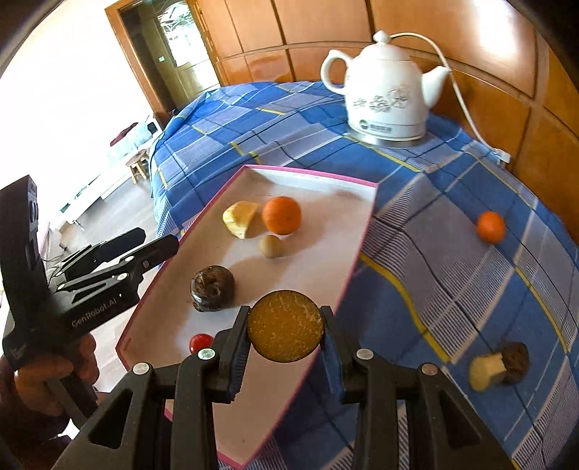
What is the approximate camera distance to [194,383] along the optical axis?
0.060 m

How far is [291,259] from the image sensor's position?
0.738 ft

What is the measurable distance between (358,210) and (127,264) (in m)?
0.229

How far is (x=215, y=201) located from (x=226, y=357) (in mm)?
231

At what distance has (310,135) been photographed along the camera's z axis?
1.182 ft

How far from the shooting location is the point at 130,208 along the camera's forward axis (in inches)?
58.46

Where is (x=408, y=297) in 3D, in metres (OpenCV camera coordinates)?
(0.105, 0.039, 0.166)

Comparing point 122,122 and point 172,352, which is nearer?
point 172,352

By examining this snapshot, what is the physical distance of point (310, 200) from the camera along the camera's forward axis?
0.871ft

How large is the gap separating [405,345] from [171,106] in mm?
4407

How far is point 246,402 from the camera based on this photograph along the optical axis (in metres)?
0.156

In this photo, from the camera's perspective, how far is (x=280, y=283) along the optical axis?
0.213 m

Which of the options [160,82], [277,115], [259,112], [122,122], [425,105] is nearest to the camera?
[425,105]

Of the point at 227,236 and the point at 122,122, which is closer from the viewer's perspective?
the point at 227,236

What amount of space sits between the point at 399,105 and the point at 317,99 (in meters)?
0.316

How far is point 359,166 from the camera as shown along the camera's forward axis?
0.288 metres

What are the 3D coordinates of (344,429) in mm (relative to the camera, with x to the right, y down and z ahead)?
(45, 132, 123)
